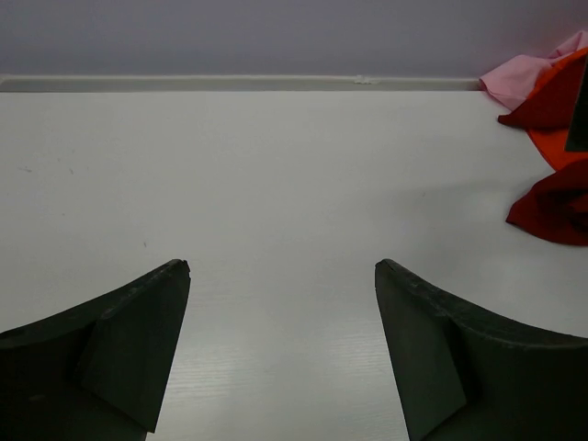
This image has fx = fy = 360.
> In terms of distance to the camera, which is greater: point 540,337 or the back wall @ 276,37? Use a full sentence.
Between point 540,337 and the back wall @ 276,37, the one lying at greater depth is the back wall @ 276,37.
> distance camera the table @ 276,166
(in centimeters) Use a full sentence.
The range from the camera to the table @ 276,166 is 48.4cm.
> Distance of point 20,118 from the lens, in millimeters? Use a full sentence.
From where the picture was taken, point 20,118 is about 479mm away.
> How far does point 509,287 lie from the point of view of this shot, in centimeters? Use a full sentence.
Relative to the camera, point 509,287 sits at a depth of 44.0cm.
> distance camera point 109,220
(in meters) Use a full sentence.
Measured from the camera, point 109,220 is 0.428m away.
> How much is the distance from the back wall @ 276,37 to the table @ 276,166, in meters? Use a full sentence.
The distance of the back wall @ 276,37 from the table @ 276,166 is about 0.191m.
